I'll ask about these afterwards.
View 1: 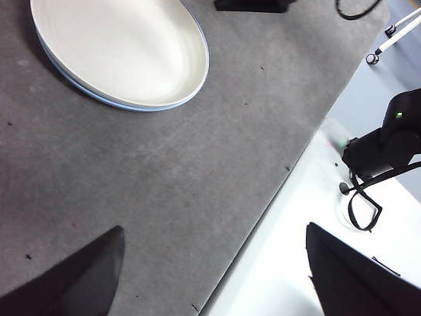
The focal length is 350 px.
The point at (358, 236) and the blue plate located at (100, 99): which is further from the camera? point at (358, 236)
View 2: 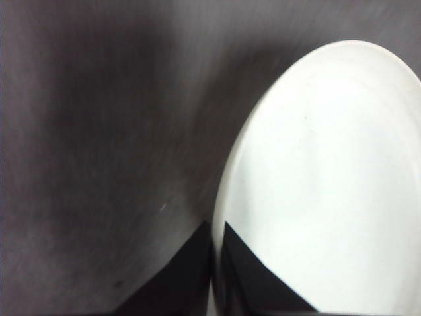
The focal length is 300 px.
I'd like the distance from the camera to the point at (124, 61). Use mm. 182
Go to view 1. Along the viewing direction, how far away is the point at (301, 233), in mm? 443
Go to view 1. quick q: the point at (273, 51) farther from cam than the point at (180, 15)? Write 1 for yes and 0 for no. 1
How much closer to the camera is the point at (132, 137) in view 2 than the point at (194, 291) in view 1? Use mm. 170
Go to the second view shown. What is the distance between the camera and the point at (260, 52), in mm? 208
